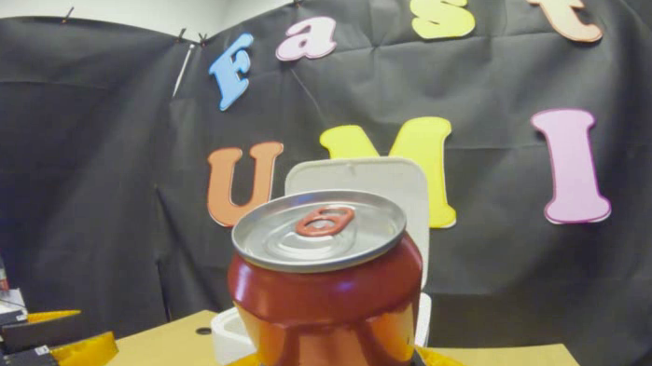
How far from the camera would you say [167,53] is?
1.16m

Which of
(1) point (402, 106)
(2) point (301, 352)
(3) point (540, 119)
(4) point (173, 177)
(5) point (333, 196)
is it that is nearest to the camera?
(2) point (301, 352)

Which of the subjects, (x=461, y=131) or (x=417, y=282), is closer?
(x=417, y=282)

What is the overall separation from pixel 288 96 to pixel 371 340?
3.008 feet

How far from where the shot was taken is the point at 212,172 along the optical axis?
1.01 m

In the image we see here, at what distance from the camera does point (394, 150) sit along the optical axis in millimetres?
725

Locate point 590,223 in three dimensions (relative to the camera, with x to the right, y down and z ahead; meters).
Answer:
(0.586, 0.077, 0.460)

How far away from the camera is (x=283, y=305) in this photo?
0.241ft

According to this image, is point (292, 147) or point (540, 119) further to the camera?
point (292, 147)

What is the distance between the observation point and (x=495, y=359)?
47.5 centimetres

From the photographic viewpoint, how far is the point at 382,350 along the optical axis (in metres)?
0.08

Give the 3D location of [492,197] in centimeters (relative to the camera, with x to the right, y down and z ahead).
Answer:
(37.2, 2.8, 59.6)

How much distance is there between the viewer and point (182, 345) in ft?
2.04

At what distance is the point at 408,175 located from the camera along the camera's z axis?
342 millimetres

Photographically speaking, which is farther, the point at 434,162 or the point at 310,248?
the point at 434,162

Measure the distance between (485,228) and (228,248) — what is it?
770mm

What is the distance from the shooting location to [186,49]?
1.24m

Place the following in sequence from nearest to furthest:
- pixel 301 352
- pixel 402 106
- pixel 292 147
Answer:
pixel 301 352 → pixel 402 106 → pixel 292 147

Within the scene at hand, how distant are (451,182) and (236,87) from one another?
0.84 m

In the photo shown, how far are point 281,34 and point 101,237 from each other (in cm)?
107.1

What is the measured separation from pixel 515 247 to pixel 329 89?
2.240 ft

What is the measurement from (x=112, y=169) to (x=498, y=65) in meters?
1.33

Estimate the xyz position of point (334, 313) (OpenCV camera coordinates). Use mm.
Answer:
(2, 38, 71)
